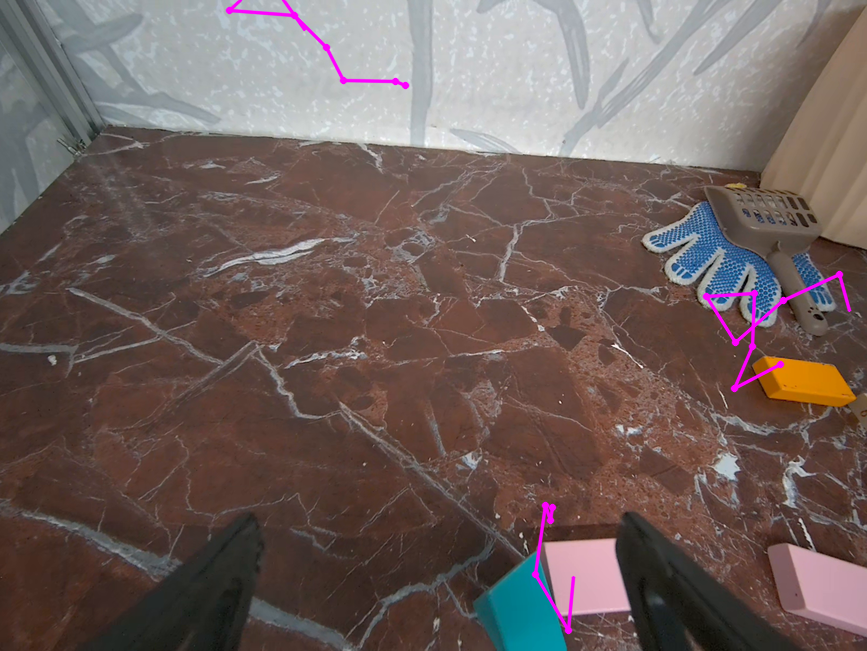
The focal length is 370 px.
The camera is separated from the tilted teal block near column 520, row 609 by 6 in.
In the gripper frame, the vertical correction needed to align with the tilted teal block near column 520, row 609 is 4 in down.
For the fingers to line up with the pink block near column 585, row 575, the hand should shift 3 in right.
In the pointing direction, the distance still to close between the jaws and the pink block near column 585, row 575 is 2 in.
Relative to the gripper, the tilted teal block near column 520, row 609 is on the right.
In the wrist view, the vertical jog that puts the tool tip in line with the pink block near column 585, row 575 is 4 in down.
